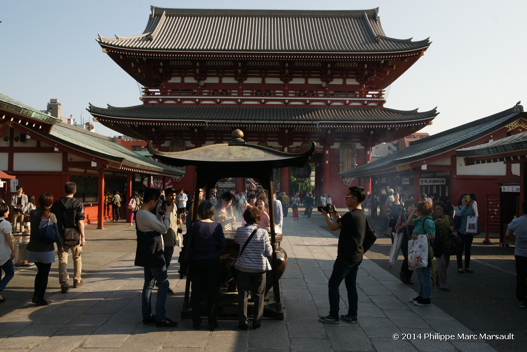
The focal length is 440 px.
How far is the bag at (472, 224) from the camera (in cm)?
880.0
